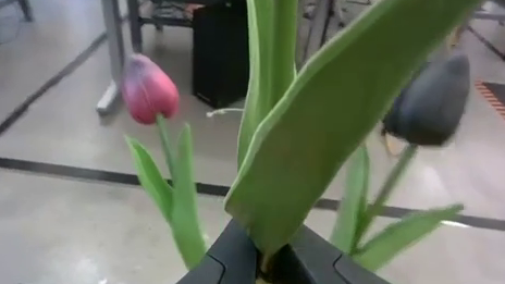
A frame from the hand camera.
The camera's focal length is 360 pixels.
### Would the darker bud need a longer hook than the broad leaf to pull it in to the camera?
A) no B) yes
B

### If I tell someone standing where the camera is to look left of the broad leaf to find the darker bud, is that correct advice?
A) no B) yes
A

### If a cursor moved straight across the picture from right to left, would it pass the darker bud before the broad leaf?
A) no B) yes
B

### Would the camera flash's light be weaker by the time it reached the darker bud than at the broad leaf?
A) yes B) no
A

